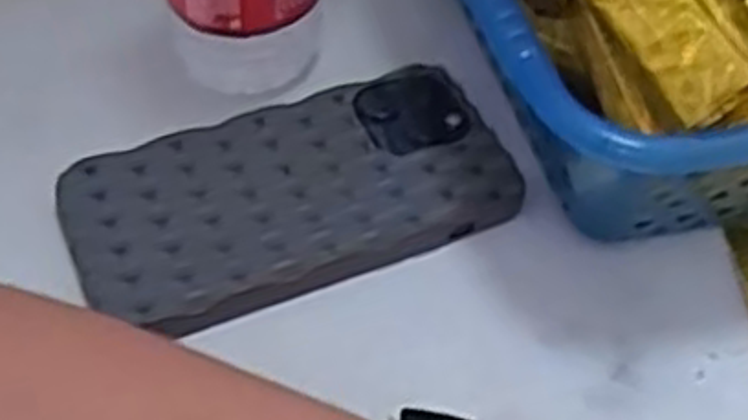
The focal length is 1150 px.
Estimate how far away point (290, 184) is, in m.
0.42
